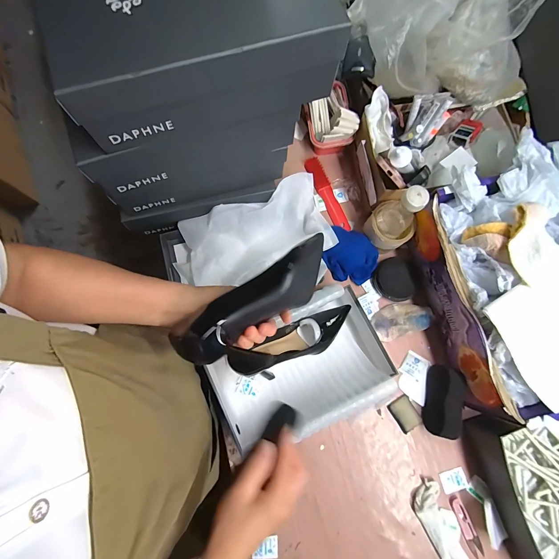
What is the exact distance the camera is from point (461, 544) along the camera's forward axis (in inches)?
20.81

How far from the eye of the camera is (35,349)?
0.215 m

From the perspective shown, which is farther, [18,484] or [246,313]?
[246,313]

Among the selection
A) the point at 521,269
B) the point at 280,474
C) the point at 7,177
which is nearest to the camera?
the point at 280,474

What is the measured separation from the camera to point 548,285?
0.452 m

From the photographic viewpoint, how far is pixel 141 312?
36.1 cm

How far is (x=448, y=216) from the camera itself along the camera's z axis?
0.515 metres

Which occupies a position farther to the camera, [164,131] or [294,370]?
[294,370]

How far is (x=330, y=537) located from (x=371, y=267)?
19.93 inches

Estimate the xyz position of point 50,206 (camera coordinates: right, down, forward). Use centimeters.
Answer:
(-100.7, -32.2, 130.6)

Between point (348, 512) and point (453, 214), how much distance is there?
0.569 m

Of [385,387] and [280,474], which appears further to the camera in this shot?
[385,387]

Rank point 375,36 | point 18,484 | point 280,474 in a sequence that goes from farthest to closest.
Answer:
point 375,36 → point 280,474 → point 18,484

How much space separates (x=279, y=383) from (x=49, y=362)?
16.72 inches

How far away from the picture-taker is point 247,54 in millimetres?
302

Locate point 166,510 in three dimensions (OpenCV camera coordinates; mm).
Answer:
(-111, 227, 292)

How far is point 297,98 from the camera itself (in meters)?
0.381

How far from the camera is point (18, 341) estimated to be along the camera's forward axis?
0.679 ft

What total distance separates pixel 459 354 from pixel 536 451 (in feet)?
0.749

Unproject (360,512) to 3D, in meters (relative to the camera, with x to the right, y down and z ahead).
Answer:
(0.148, 0.429, 0.545)

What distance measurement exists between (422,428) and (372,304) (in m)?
0.255

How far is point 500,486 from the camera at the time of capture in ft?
1.734

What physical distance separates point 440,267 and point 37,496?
591 mm
